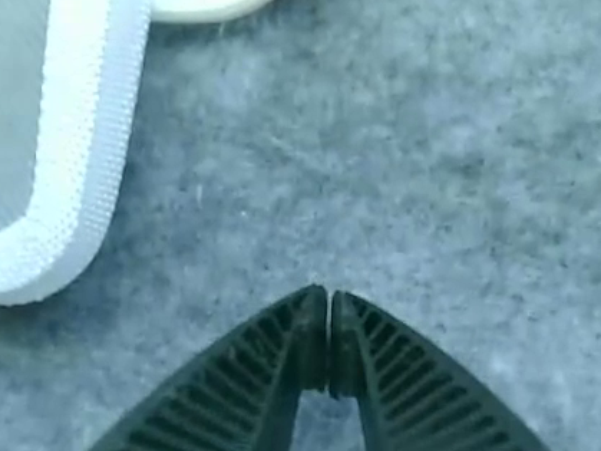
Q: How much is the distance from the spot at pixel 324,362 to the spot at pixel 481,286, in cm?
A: approximately 3.6 centimetres
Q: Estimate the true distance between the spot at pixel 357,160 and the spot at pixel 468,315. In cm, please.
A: approximately 3.9 centimetres
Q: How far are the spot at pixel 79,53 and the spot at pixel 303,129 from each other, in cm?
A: approximately 4.5 centimetres
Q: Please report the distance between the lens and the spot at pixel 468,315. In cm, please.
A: approximately 13.0 centimetres
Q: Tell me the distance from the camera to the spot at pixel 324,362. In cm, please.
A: approximately 12.2 centimetres
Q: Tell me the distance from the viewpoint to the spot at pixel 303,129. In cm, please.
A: approximately 13.7 centimetres
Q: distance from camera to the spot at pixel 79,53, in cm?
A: approximately 12.3 centimetres
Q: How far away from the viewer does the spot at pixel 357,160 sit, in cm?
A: approximately 13.5 centimetres
